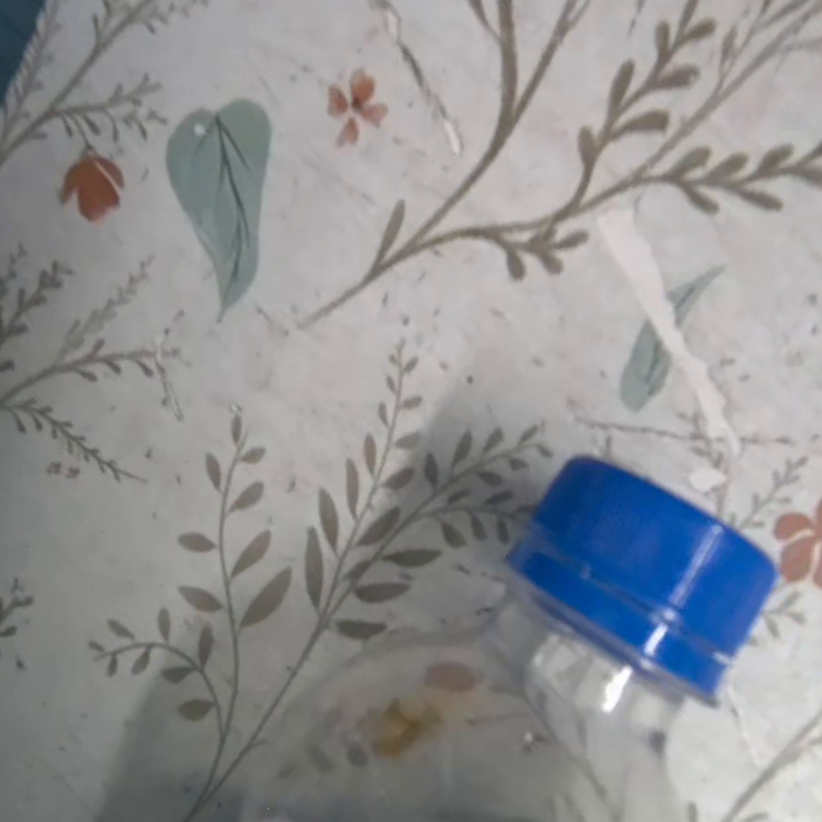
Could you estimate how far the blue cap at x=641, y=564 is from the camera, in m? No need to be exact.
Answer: 0.09 metres.
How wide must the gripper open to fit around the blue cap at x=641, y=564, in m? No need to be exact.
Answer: 0.02 metres.
